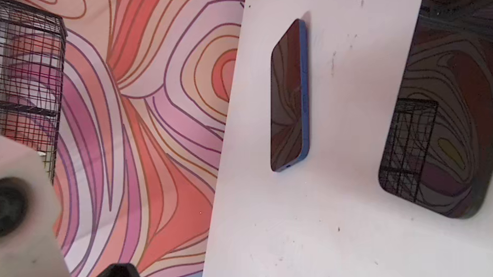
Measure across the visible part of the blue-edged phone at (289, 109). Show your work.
Real span ≈ 15.3 cm
Edges: (289, 27), (289, 165)
Span in the image = 165 - 27 = 138 px
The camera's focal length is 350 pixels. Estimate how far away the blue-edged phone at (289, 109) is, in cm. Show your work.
Depth = focal length * real span / span in the image = 350 * 15.3 / 138 = 38.8 cm
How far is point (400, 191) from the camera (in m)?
0.227
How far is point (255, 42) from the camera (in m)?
0.537
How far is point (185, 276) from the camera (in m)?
0.693
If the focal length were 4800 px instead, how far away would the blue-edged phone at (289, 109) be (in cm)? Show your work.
Depth = focal length * real span / span in the image = 4800 * 15.3 / 138 = 532.2 cm
